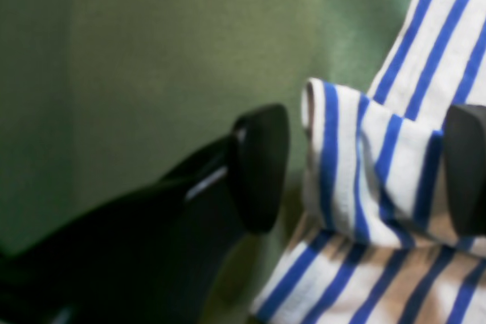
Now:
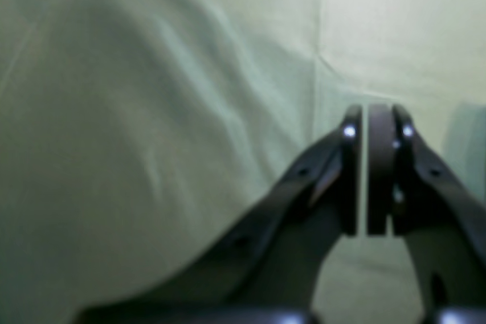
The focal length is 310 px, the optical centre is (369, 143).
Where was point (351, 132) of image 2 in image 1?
moved
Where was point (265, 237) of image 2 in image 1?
on the gripper
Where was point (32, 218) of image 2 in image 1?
[185, 116]
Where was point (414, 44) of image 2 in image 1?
out of view
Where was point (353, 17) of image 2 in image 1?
out of view
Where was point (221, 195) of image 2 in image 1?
hidden
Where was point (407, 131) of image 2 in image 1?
on the gripper
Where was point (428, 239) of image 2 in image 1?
on the gripper
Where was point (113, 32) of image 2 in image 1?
out of view
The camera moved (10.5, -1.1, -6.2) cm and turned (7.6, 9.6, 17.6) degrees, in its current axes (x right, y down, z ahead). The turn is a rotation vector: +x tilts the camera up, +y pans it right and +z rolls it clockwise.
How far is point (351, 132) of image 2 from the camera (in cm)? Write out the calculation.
Same point in image 1: it moved, so can't triangulate
Depth ≈ 10.1 cm
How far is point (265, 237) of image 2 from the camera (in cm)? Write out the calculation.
Same point in image 1: it moves with the camera, so can't triangulate
Depth ≈ 6.3 cm
